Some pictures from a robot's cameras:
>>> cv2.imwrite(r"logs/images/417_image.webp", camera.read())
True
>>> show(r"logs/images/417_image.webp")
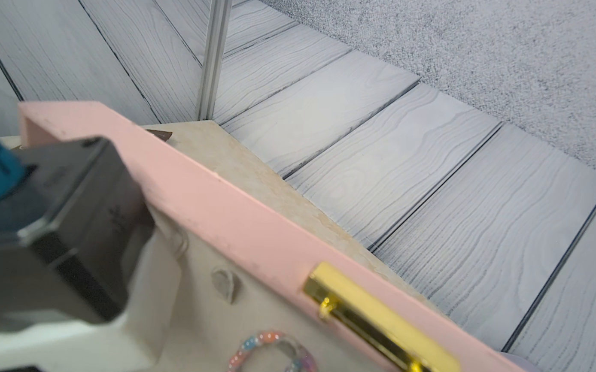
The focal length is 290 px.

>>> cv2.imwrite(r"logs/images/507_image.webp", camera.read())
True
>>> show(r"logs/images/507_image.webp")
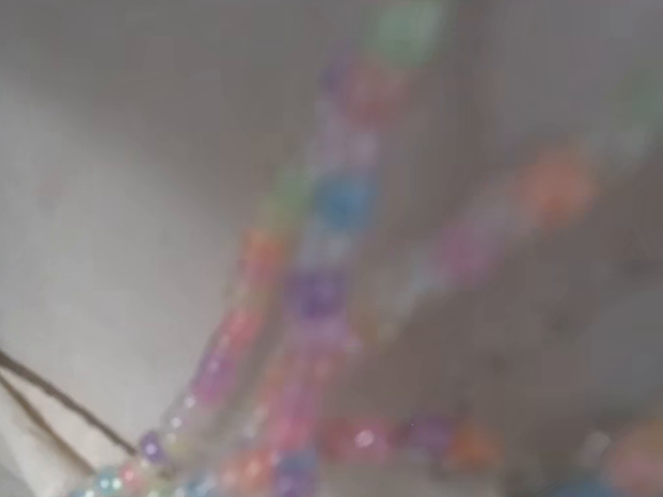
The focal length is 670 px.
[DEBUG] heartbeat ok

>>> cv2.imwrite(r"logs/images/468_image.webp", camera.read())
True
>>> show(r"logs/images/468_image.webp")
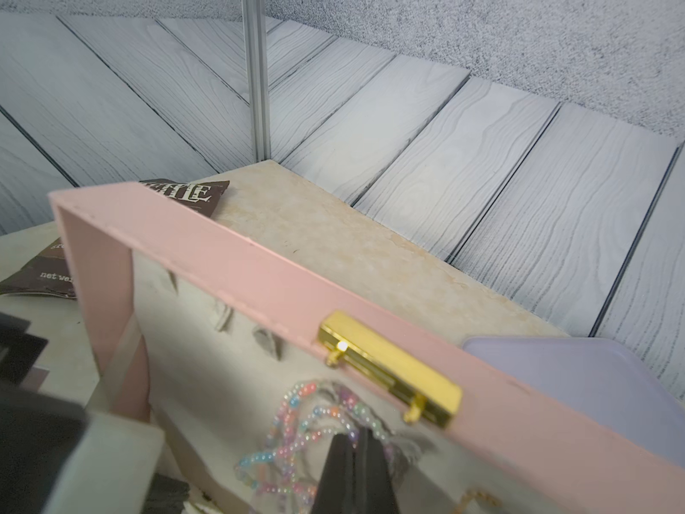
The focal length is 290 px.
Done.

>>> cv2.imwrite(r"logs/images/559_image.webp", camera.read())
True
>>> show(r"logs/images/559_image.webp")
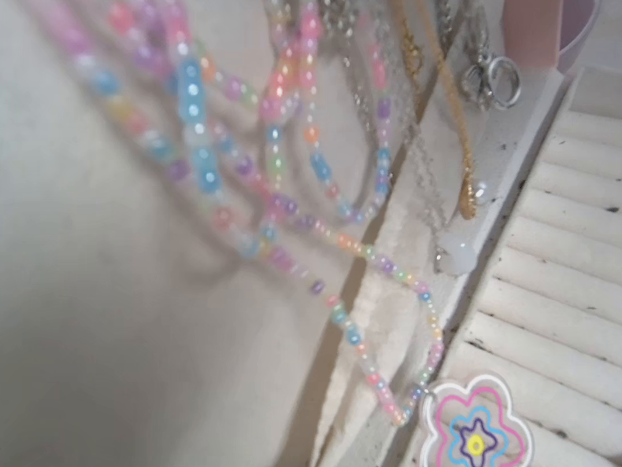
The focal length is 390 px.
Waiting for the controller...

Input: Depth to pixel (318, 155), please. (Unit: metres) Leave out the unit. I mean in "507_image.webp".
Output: 0.050
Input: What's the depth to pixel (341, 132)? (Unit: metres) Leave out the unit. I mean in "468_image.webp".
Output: 0.544
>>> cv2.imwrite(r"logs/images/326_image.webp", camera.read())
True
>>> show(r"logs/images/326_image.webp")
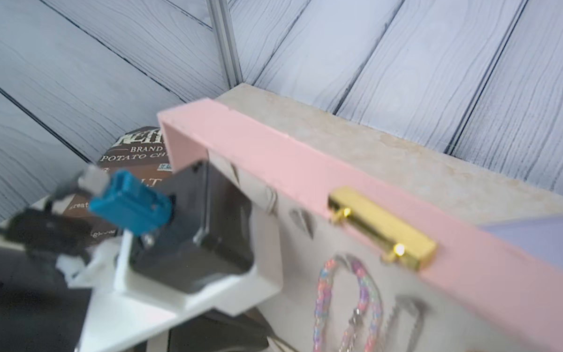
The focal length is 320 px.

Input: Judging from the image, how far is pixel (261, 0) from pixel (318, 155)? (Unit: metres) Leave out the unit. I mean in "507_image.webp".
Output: 0.010
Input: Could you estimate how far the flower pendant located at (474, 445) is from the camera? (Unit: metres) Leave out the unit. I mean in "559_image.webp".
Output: 0.135
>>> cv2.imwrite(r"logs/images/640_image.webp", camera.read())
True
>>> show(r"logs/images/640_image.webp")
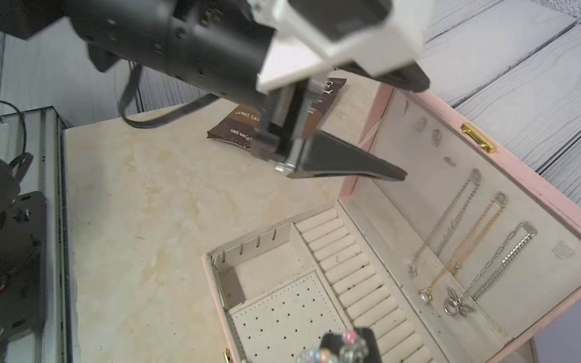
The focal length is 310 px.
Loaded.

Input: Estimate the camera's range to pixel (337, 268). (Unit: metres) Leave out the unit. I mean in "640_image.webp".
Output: 0.347
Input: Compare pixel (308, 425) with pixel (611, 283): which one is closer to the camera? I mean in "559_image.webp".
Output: pixel (308, 425)
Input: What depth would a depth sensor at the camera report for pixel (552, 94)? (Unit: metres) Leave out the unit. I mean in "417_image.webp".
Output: 0.389
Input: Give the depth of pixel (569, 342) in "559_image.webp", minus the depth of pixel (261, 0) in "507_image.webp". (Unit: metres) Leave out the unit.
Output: 0.105
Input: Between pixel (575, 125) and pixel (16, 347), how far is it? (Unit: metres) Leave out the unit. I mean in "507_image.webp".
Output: 0.072
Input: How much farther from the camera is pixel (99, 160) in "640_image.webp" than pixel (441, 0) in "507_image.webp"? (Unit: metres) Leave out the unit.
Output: 0.506
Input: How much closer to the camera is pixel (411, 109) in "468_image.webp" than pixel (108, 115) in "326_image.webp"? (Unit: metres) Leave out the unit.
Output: 0.139
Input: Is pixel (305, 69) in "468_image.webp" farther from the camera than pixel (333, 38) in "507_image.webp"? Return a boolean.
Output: true
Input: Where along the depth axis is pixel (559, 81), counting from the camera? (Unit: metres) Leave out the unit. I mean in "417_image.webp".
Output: 0.383
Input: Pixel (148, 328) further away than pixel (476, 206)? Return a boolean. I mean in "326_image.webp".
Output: false
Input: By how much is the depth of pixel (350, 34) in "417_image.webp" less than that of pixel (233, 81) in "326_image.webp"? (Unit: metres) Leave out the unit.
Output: 0.244
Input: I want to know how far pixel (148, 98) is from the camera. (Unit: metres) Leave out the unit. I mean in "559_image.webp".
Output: 0.055
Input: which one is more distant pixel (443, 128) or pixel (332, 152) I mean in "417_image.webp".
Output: pixel (332, 152)
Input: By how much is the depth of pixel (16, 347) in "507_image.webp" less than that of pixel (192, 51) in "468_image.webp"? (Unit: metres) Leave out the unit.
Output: 0.427
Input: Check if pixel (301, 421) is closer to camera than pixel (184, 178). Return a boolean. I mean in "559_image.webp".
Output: false
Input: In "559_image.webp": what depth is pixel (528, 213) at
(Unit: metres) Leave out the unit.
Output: 0.189
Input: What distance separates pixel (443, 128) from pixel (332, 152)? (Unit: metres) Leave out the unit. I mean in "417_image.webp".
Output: 0.167
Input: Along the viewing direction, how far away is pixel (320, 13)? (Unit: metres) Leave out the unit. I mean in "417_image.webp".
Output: 0.519
